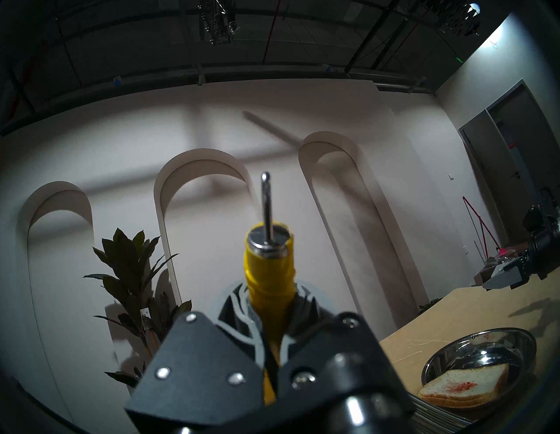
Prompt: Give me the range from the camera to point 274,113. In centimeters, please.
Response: 214.6 centimeters

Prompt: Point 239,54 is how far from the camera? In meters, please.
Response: 3.331 meters

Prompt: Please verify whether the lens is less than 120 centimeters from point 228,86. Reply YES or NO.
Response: NO

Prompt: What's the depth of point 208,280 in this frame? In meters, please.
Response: 1.678 meters

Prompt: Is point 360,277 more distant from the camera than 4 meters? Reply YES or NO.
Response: NO

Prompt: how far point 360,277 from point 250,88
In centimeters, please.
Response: 224.0 centimeters

